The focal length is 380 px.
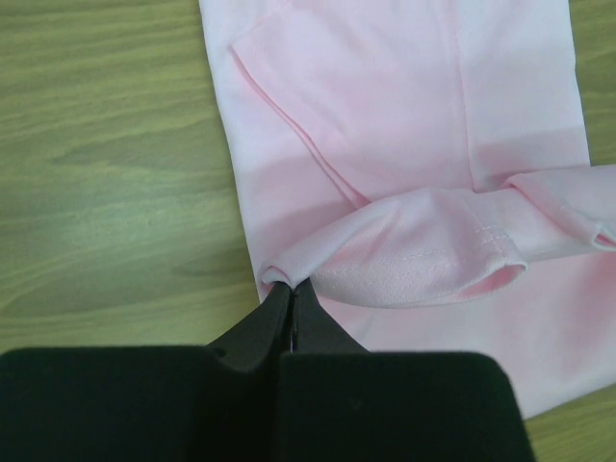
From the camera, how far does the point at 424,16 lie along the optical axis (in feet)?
0.718

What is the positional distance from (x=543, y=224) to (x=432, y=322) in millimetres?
93

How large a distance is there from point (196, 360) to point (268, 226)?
18.9 cm

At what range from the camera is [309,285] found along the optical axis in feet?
0.423

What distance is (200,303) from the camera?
8.75 inches

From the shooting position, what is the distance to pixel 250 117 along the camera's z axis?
214mm

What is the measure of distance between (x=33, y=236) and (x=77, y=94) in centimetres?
8.1

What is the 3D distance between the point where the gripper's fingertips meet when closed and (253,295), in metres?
0.084

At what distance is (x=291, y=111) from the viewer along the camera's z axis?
8.56 inches

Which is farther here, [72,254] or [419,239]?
[72,254]

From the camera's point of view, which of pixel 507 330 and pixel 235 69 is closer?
pixel 235 69

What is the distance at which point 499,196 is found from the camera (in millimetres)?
182

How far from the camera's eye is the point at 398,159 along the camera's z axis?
227 millimetres

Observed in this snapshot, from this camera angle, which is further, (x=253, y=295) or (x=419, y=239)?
(x=253, y=295)

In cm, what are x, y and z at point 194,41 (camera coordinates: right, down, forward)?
(-6.4, -10.7, 20.7)

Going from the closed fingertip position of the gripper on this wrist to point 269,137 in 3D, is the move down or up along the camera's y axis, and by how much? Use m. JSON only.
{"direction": "up", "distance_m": 0.075}

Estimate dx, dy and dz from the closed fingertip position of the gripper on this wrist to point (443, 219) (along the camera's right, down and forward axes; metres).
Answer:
(0.066, -0.026, 0.020)

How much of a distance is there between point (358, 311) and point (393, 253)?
3.31 inches

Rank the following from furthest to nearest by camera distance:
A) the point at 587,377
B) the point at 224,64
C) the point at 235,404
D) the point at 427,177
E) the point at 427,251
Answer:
the point at 587,377
the point at 427,177
the point at 224,64
the point at 427,251
the point at 235,404

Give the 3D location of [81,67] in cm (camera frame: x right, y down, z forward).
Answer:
(-12.3, -9.0, 20.0)

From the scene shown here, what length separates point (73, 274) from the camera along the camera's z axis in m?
0.210

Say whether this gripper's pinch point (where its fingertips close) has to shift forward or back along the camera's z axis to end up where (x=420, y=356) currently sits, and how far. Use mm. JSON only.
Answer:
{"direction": "back", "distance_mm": 116}

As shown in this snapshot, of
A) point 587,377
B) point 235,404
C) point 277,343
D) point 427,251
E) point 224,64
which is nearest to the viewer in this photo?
point 235,404

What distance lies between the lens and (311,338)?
8.4 centimetres

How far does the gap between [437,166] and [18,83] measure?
238 millimetres

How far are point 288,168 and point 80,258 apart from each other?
0.128 metres

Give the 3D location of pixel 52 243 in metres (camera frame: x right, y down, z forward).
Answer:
(-0.143, 0.005, 0.207)
